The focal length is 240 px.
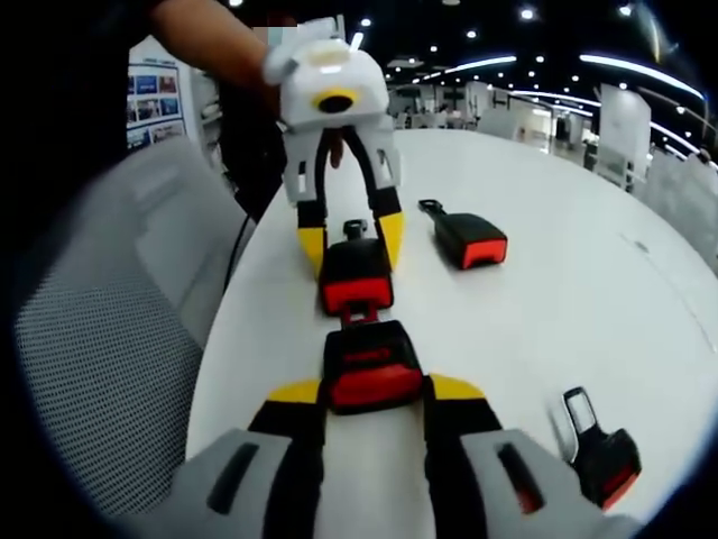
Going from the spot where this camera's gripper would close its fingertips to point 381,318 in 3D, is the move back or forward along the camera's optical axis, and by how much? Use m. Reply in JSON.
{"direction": "forward", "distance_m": 0.041}

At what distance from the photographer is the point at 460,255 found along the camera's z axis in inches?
7.33

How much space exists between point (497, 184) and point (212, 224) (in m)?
0.480

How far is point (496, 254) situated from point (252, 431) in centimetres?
20.7

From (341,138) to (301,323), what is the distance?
0.547 feet

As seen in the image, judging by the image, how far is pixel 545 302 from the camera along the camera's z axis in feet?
0.510

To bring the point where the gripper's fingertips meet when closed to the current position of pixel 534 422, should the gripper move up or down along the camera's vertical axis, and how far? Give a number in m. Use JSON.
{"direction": "down", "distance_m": 0.021}

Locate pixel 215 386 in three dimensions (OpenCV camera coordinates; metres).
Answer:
(-0.105, 0.077, 0.127)

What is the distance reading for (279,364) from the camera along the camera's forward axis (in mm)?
142

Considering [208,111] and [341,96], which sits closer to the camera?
[341,96]

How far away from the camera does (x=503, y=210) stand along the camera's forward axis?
291 mm

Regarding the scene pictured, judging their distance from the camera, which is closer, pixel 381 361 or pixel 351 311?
pixel 381 361

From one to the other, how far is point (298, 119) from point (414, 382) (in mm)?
176

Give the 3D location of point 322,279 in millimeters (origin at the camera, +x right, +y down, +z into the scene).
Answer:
(-32, 2, 166)

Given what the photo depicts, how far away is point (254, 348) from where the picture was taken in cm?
15.4

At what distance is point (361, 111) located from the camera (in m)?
0.133

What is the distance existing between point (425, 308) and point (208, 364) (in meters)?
0.172

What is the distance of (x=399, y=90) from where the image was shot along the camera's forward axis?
4.843 metres

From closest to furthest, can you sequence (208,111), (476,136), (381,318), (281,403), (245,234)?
(281,403) < (381,318) < (245,234) < (476,136) < (208,111)

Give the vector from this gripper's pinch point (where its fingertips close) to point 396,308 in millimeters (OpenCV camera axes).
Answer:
(17, -38, 47)

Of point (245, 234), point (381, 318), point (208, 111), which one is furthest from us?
point (208, 111)

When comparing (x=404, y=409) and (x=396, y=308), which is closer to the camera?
(x=404, y=409)

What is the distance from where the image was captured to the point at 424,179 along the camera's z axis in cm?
41.3

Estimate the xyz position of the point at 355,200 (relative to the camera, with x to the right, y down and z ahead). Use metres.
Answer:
(-0.019, -0.115, 0.351)

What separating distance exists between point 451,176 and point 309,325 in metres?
0.404

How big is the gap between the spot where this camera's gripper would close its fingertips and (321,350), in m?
0.044

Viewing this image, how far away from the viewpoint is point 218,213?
267 mm
